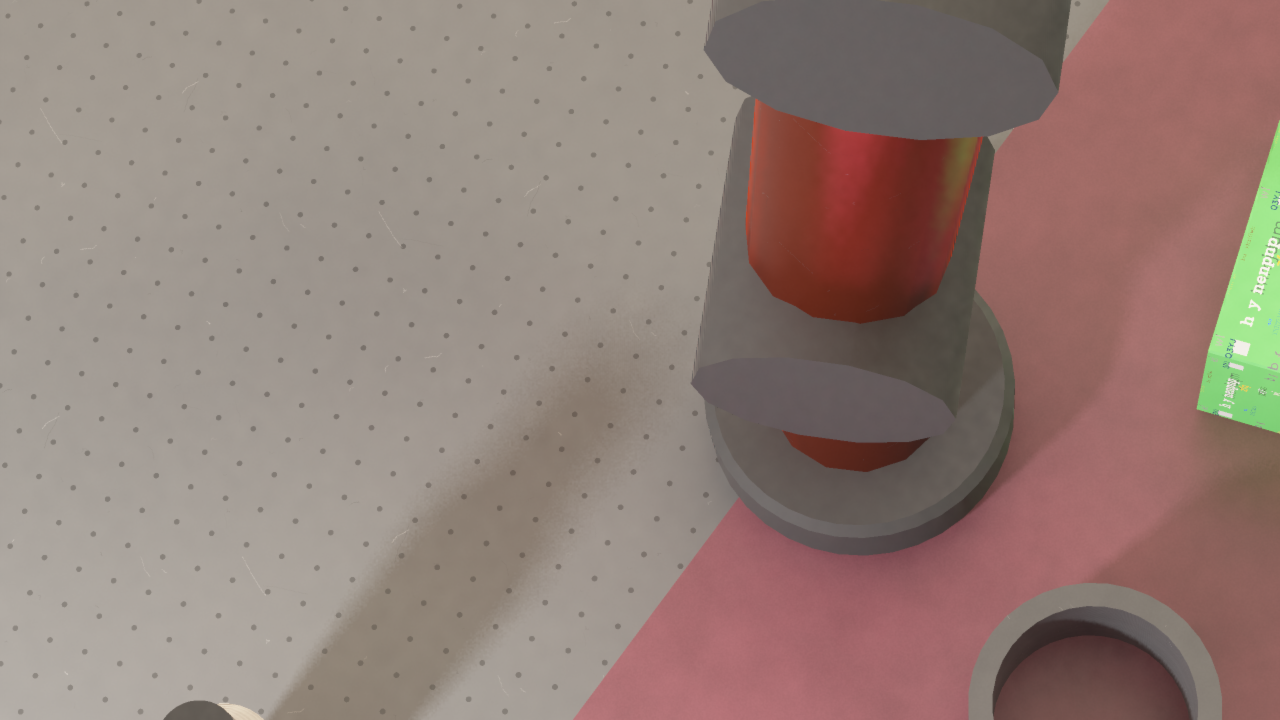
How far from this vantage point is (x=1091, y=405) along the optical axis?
4.392ft

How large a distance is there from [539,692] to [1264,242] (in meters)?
0.33

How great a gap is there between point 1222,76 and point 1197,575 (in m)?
0.21

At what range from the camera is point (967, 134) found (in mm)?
909

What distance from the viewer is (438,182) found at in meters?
1.40

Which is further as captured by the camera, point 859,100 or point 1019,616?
point 1019,616

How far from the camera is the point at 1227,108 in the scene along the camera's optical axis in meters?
1.37

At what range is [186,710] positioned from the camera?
120.3 cm

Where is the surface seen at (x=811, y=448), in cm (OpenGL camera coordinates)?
(6.6, -3.4, -129.2)

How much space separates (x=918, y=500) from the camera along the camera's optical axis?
51.08 inches

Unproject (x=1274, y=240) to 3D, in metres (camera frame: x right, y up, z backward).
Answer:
(0.240, 0.045, -1.274)

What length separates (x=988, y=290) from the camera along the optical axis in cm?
135.8

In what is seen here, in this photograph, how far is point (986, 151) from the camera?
1.18m

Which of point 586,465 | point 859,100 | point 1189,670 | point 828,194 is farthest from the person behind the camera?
point 586,465

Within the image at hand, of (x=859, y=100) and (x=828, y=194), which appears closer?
(x=859, y=100)

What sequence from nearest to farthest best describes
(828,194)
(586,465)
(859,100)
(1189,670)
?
1. (859,100)
2. (828,194)
3. (1189,670)
4. (586,465)

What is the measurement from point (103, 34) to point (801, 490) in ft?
1.21

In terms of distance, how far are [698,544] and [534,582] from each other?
6.7 centimetres

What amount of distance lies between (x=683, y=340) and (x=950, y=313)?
0.758ft

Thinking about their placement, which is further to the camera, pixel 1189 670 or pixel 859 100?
pixel 1189 670

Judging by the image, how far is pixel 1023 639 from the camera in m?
1.27

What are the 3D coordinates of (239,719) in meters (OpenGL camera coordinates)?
(-0.145, -0.131, -1.223)

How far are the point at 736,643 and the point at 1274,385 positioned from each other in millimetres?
231
